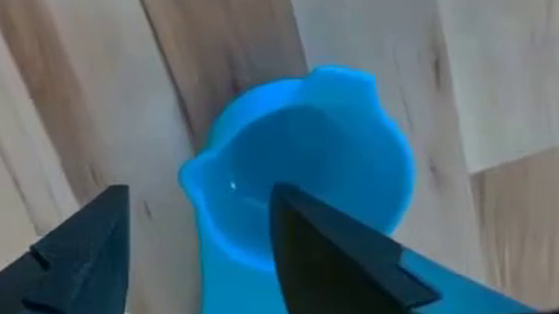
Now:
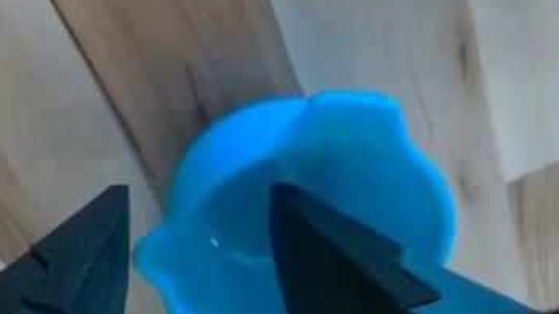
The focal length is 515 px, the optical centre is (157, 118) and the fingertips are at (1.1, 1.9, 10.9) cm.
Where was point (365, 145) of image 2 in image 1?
[351, 108]
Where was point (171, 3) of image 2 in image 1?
[221, 3]
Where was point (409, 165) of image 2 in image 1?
[382, 127]
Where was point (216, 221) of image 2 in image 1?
[236, 164]
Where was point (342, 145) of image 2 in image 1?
[335, 106]
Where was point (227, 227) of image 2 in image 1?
[245, 174]
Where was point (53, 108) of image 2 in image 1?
[127, 72]
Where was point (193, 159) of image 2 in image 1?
[224, 119]
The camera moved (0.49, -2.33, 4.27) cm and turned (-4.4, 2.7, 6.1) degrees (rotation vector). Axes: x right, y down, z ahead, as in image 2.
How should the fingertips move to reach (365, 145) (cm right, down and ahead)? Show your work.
Same point in image 1: (351, 108)
Lens distortion: small
Corrected for the turn = (351, 108) rotated by (4.4, -2.7, -6.1) degrees = (321, 50)
Shift in y = 50 - 145 = -95 px
Pixels from centre = 50 - 118 = -68 px
Depth = (focal length · move down - pixels from centre · move ahead) / shift = (515 · (-2.33) - (-68) · 4.27) / (-95) = (-1199.95 - (-290.36)) / (-95) = -909.59 / (-95) = 9.6 cm
Right of the camera = (x - centre x) · depth / focal length = (365 - 157) · 9.6 / 515 = 3.9 cm
Down from the camera = (y - centre y) · depth / focal length = (145 - 118) · 9.6 / 515 = 0.5 cm
Offset = (right, down, depth) - fingertips = (3.9, 0.5, 9.6) - (1.1, 1.9, 10.9) = (2.8, -1.4, -1.3) cm
Would the fingertips close on that exact spot? maybe
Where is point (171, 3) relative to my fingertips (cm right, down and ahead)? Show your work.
Same point in image 1: (221, 3)
Lens distortion: small
Corrected for the turn = (221, 3) rotated by (4.4, -2.7, -6.1) degrees = (183, -44)
Shift in y = -44 - 3 = -47 px
Pixels from centre = -44 - 118 = -162 px
Depth = (focal length · move down - pixels from centre · move ahead) / shift = (515 · (-2.33) - (-162) · 4.27) / (-47) = (-1199.95 - (-691.74)) / (-47) = -508.21 / (-47) = 10.8 cm
Right of the camera = (x - centre x) · depth / focal length = (171 - 157) · 10.8 / 515 = 0.3 cm
Down from the camera = (y - centre y) · depth / focal length = (3 - 118) · 10.8 / 515 = -2.4 cm
Offset = (right, down, depth) - fingertips = (0.3, -2.4, 10.8) - (1.1, 1.9, 10.9) = (-0.8, -4.3, -0.1) cm
Would the fingertips close on that exact spot? no
